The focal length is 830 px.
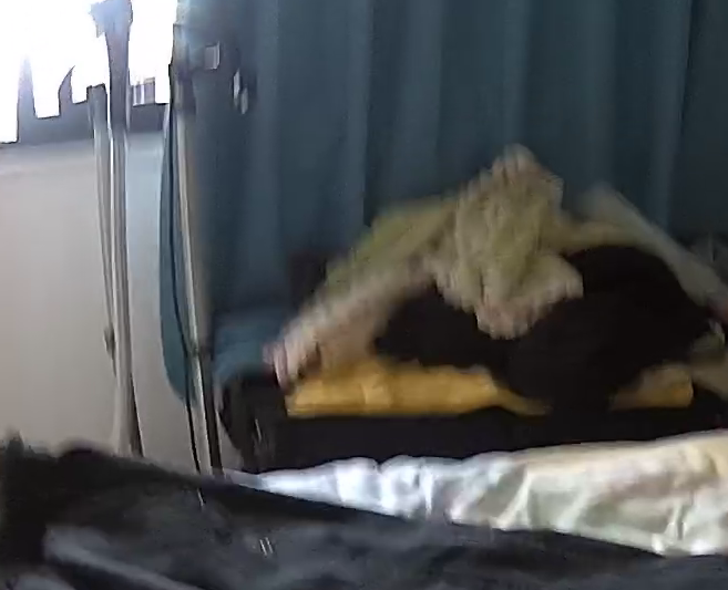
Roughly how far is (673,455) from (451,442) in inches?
22.10

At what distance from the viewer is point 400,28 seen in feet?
5.131

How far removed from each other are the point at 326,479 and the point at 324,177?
1.050 metres

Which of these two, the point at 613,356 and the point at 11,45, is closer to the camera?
the point at 613,356

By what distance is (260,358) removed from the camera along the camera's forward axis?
137.8cm

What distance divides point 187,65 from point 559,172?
0.786 meters

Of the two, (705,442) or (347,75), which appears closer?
(705,442)

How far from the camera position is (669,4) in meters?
1.585

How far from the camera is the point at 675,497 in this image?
59.3cm

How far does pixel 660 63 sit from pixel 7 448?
1.495 metres

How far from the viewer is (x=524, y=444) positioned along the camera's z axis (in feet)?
3.890

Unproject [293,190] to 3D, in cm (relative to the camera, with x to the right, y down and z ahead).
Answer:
(-13.9, -20.1, 160.1)

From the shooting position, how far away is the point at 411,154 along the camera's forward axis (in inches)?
63.74

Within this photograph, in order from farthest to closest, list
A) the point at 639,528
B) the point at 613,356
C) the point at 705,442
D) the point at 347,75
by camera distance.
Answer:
the point at 347,75, the point at 613,356, the point at 705,442, the point at 639,528

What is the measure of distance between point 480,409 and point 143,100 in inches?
29.06

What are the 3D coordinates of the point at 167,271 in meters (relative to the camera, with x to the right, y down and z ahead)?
(-0.326, -0.045, 1.364)

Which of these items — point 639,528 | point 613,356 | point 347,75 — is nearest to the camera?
point 639,528

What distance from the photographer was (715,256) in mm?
1577

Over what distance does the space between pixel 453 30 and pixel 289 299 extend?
60.9cm

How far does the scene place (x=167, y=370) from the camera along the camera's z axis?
1412 mm

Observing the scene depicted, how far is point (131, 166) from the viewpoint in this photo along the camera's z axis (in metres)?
1.393

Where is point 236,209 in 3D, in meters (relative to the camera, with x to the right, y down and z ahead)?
(-0.243, -0.165, 1.574)
